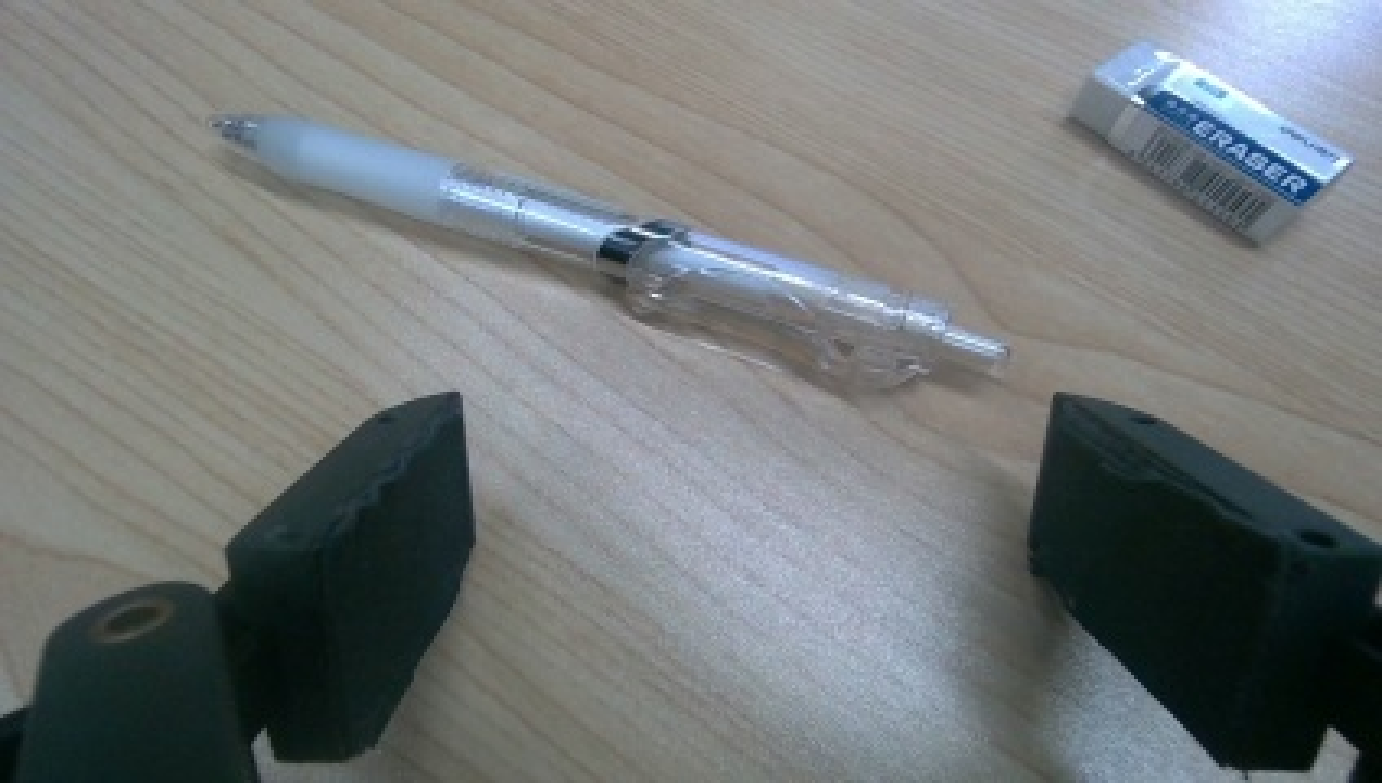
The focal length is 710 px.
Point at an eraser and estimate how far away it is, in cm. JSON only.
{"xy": [1210, 141], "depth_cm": 12.5}
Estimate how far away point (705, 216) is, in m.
0.13
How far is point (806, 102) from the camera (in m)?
0.15
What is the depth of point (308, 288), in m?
0.12
